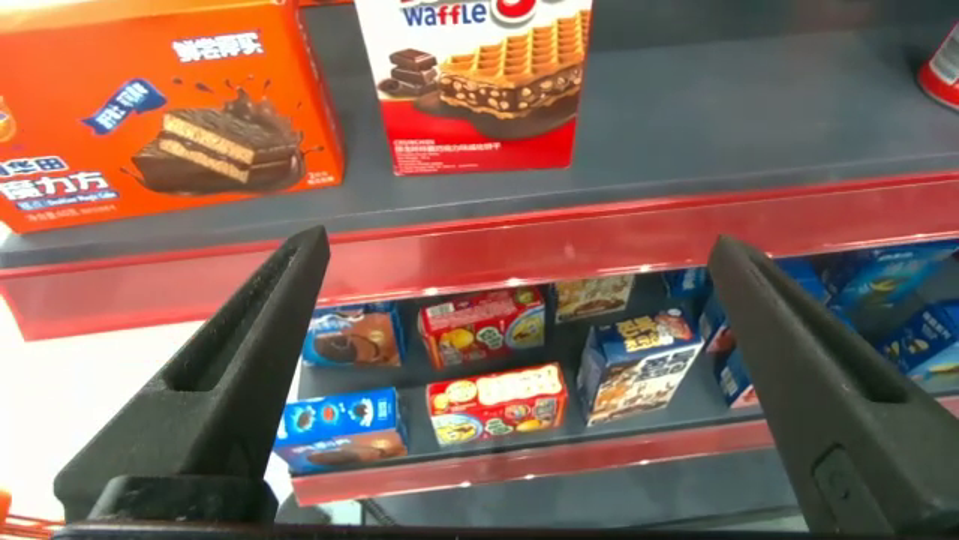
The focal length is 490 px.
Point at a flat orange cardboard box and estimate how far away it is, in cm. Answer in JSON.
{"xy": [150, 111], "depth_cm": 21.6}
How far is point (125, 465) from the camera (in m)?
0.066
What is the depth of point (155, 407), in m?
0.074
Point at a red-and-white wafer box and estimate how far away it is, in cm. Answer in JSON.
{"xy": [480, 75], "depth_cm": 22.1}
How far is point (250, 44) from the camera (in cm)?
20.1
